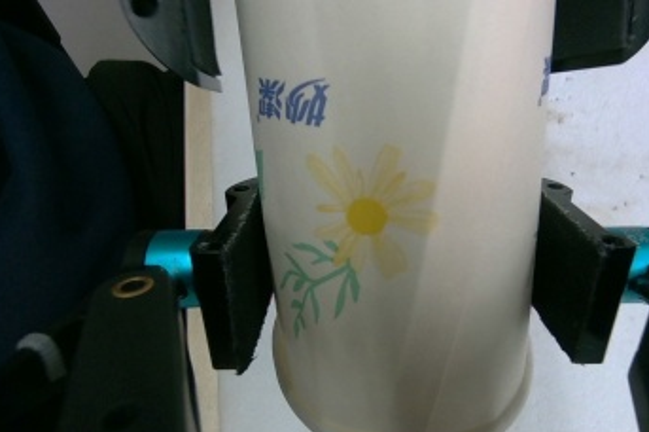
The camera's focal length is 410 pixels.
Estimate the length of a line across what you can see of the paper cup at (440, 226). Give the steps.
True span: about 5.4 cm
Edges: (267, 226), (534, 226)
Span in pixels = 534 - 267 = 267 px
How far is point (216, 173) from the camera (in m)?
0.200
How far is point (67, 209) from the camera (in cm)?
24.0
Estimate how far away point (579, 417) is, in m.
0.177
